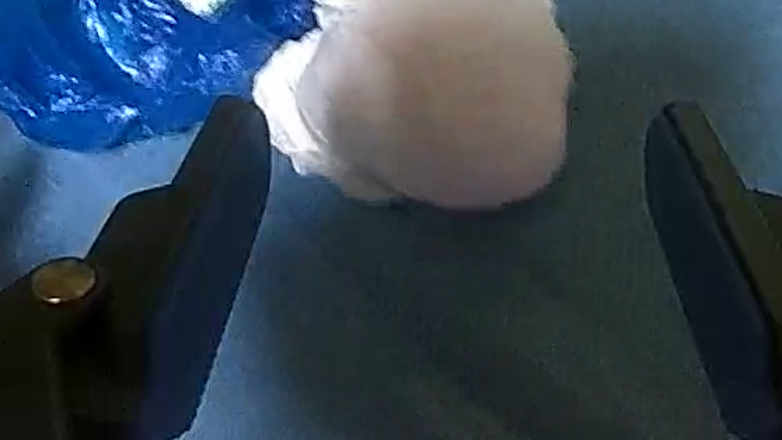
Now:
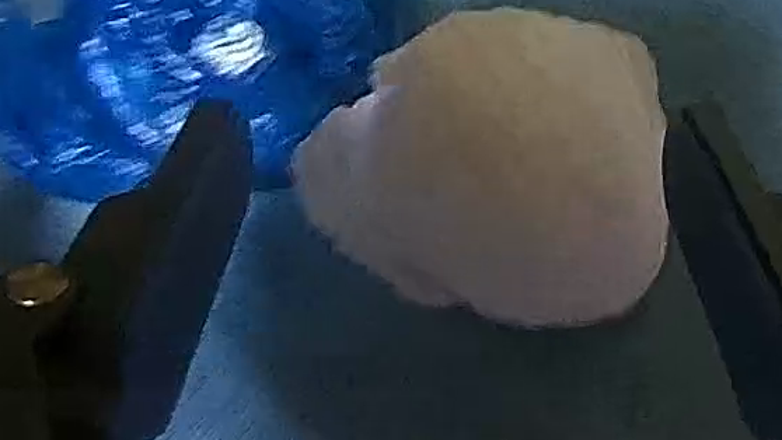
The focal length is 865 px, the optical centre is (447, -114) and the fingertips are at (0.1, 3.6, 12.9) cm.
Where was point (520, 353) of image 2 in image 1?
[454, 238]
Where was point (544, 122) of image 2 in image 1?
[460, 45]
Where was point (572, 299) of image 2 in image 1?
[494, 186]
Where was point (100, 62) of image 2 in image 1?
[90, 13]
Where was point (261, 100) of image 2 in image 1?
[224, 38]
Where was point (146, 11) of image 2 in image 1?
out of view
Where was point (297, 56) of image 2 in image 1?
[254, 0]
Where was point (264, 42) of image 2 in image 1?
out of view
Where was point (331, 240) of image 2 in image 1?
[287, 157]
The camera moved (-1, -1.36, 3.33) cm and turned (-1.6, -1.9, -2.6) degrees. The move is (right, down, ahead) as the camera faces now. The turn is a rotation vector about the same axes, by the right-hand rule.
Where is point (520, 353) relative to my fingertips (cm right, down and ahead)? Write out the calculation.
Match in image 1: (454, 238)
Lens distortion: too large to triangulate
Depth ≈ 13.6 cm
Right of the camera ≈ 1.3 cm
Down from the camera ≈ 8.2 cm
Offset = (right, down, depth) - fingertips = (1.3, 8.2, 13.6) - (0.1, 3.6, 12.9) = (1.2, 4.6, 0.7) cm
Is that point where the fingertips would close? no
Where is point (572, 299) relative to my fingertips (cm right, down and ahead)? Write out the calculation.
Match in image 1: (494, 186)
Lens distortion: too large to triangulate
Depth ≈ 12.6 cm
Right of the camera ≈ 2.0 cm
Down from the camera ≈ 6.6 cm
Offset = (right, down, depth) - fingertips = (2.0, 6.6, 12.6) - (0.1, 3.6, 12.9) = (1.9, 3.0, -0.3) cm
Is that point where the fingertips would close? no
